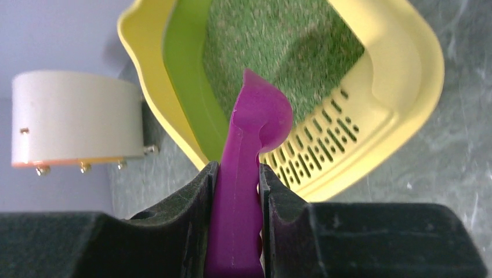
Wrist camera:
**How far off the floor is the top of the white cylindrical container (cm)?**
approximately 24.9 cm

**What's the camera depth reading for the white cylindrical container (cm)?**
approximately 45.0 cm

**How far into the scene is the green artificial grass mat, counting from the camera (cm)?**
approximately 30.3 cm

